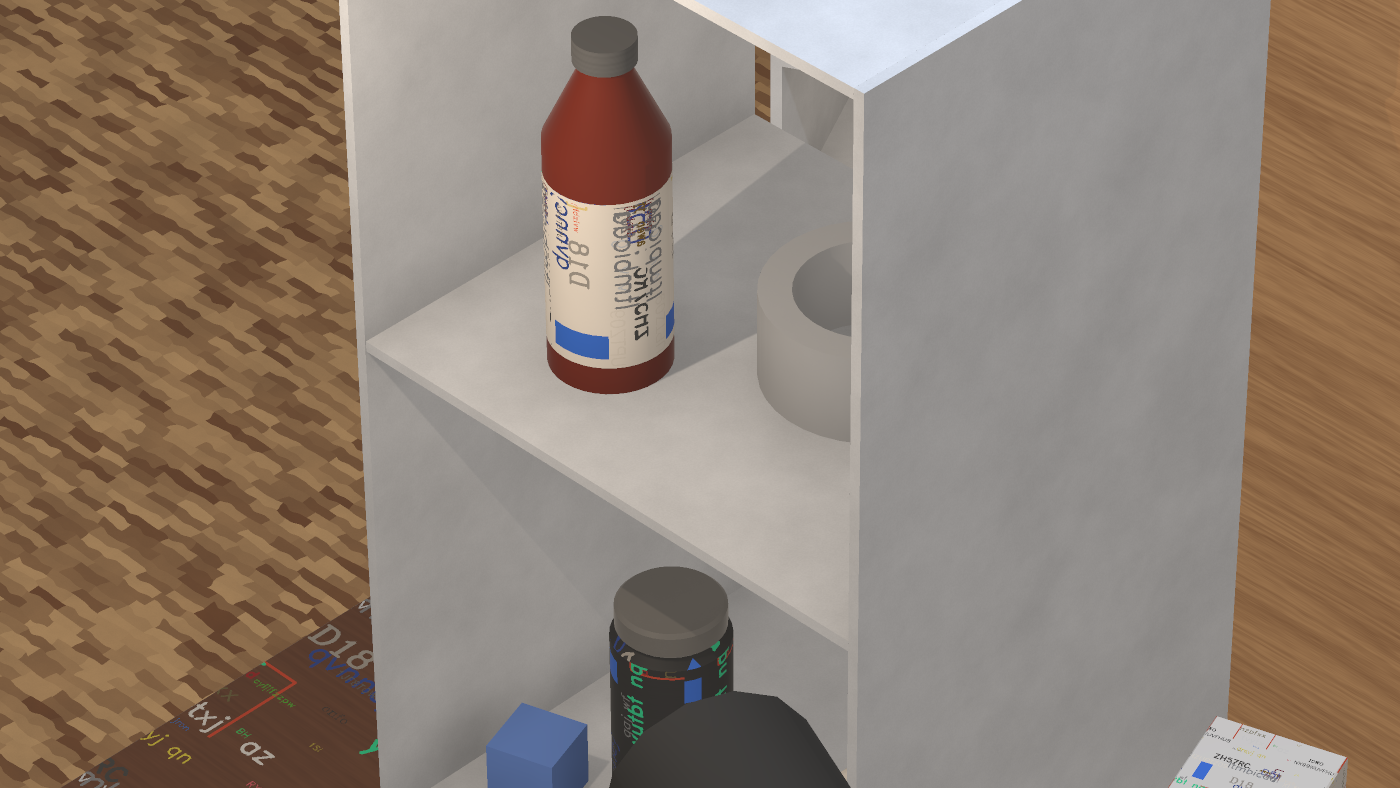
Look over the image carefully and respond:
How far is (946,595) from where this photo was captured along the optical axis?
267.1 cm

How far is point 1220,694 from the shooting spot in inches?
113.72

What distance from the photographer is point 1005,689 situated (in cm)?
274.2

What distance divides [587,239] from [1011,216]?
0.787ft

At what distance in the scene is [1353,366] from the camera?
3257 millimetres

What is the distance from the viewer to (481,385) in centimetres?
278.8

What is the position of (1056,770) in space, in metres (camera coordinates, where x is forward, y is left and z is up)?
(2.807, -0.166, -0.175)

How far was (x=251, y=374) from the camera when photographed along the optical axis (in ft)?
14.439

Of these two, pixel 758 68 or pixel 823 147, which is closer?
pixel 823 147

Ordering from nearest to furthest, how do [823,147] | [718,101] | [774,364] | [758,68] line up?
[774,364] < [718,101] < [823,147] < [758,68]

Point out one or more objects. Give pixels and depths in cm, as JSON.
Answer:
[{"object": "jar", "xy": [666, 649], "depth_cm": 289.7}]

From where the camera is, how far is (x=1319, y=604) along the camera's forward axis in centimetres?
336.9

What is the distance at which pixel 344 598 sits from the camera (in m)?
4.197

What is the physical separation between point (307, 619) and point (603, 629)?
114.2 cm

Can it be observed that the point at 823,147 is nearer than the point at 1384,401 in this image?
No

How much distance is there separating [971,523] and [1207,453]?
0.169 metres

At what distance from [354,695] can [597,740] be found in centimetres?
13.2

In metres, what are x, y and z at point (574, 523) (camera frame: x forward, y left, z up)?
(3.001, 0.062, -0.064)
